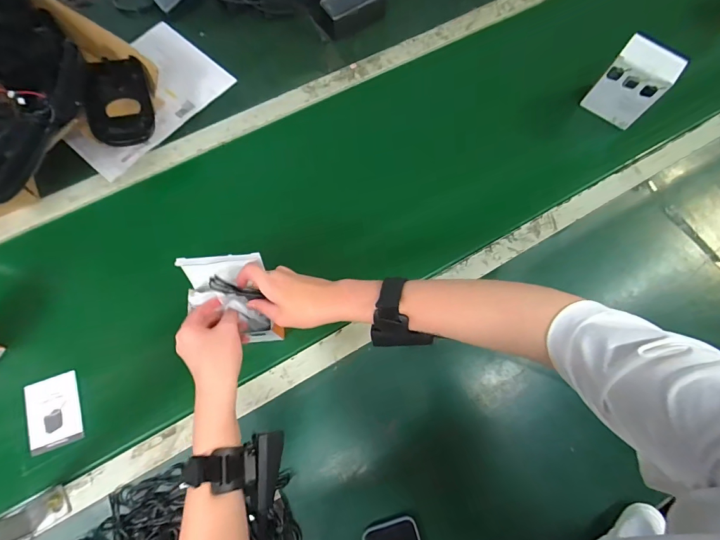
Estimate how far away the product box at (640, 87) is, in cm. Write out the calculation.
Endpoints: (663, 46), (604, 120)
Real size ≈ 16.4 cm
Size in pixels = √((663 − 604)² + (120 − 46)²) = 95 px
Focal length ≈ 370 px
Depth = focal length × real size / size in pixels = 370 × 16.4 / 95 = 63.9 cm
